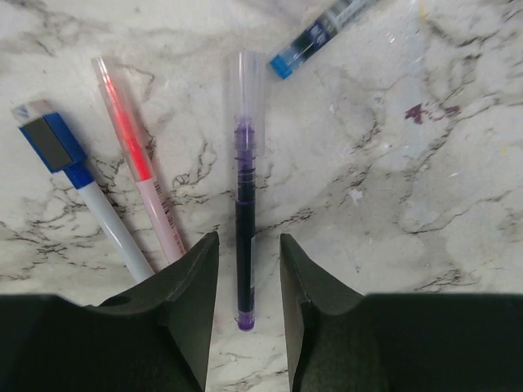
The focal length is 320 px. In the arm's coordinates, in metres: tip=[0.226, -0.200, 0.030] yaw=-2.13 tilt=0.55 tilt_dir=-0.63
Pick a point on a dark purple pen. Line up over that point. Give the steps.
Dark purple pen: pixel (243, 212)
Where the gripper would land: (249, 234)
Gap right in the image ≈ -0.002 m
Gap up in the image ≈ 0.011 m
Image right, in the arm's axes = (cos(yaw), sin(yaw)) = (cos(-2.13), sin(-2.13)) = (-0.531, -0.848)
Image up, in the arm's axes = (-sin(yaw), cos(yaw)) = (0.848, -0.531)
Move = gap right · image right + gap up · image up = -0.002 · (-0.531, -0.848) + 0.011 · (0.848, -0.531) = (0.010, -0.004) m
Target = tip + move = (0.226, -0.200) + (0.010, -0.004) = (0.236, -0.204) m
Length of the move = √(0.010² + (-0.004)²) = 0.011 m
Already lined up (within 0.02 m)? 0.011 < 0.02, so yes
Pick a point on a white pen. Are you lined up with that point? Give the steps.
White pen: pixel (110, 224)
Where the gripper would land: (249, 234)
Gap right in the image ≈ -0.066 m
Gap up in the image ≈ 0.005 m
Image right, in the arm's axes = (cos(yaw), sin(yaw)) = (cos(-2.13), sin(-2.13)) = (-0.531, -0.848)
Image up, in the arm's axes = (-sin(yaw), cos(yaw)) = (0.848, -0.531)
Move = gap right · image right + gap up · image up = -0.066 · (-0.531, -0.848) + 0.005 · (0.848, -0.531) = (0.039, 0.053) m
Target = tip + move = (0.226, -0.200) + (0.039, 0.053) = (0.265, -0.147) m
Length of the move = √(0.039² + 0.053²) = 0.066 m
Lined up (within 0.02 m)? 0.066 ≥ 0.02, so no
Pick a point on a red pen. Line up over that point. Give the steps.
Red pen: pixel (135, 159)
Where the gripper would land: (249, 234)
Gap right in the image ≈ -0.050 m
Gap up in the image ≈ 0.037 m
Image right, in the arm's axes = (cos(yaw), sin(yaw)) = (cos(-2.13), sin(-2.13)) = (-0.531, -0.848)
Image up, in the arm's axes = (-sin(yaw), cos(yaw)) = (0.848, -0.531)
Move = gap right · image right + gap up · image up = -0.050 · (-0.531, -0.848) + 0.037 · (0.848, -0.531) = (0.058, 0.023) m
Target = tip + move = (0.226, -0.200) + (0.058, 0.023) = (0.284, -0.177) m
Length of the move = √(0.058² + 0.023²) = 0.062 m
Already lined up (within 0.02 m)? 0.062 ≥ 0.02, so no
